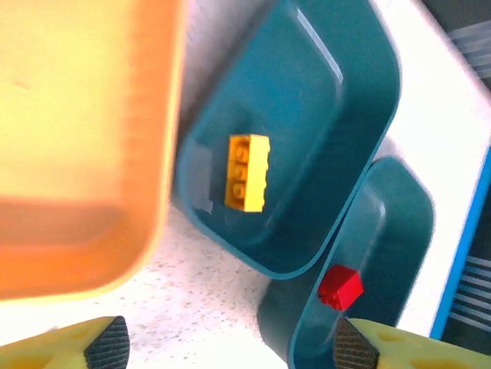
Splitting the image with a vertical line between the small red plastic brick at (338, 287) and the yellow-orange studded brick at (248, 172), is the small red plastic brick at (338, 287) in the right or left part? right
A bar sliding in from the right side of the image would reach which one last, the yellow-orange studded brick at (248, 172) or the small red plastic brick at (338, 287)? the yellow-orange studded brick
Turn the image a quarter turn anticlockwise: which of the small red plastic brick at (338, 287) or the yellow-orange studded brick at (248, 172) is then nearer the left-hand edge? the yellow-orange studded brick
